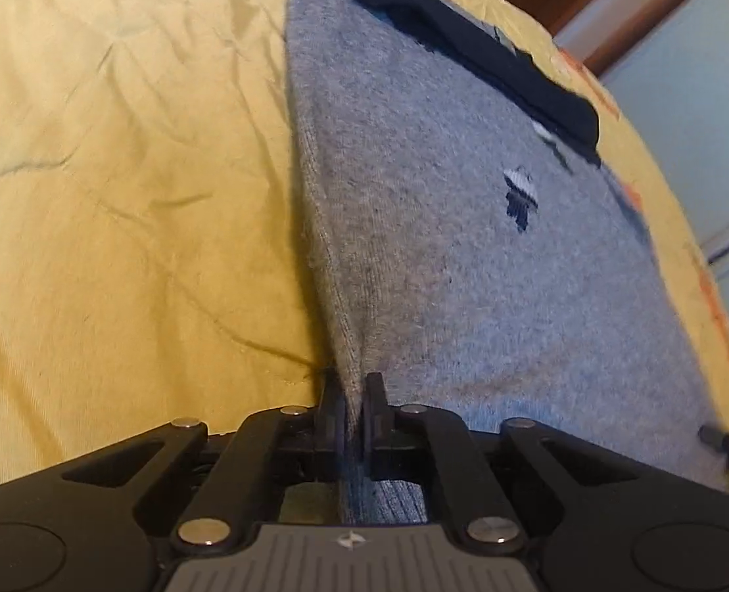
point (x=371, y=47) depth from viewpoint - 29.2 cm.
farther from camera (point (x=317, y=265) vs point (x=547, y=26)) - Point (x=547, y=26).
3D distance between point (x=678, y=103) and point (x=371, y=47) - 132.8 cm.
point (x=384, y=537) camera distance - 6.0 cm.
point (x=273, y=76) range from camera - 22.2 cm.
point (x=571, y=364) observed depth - 24.6 cm.
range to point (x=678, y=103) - 115.5 cm.
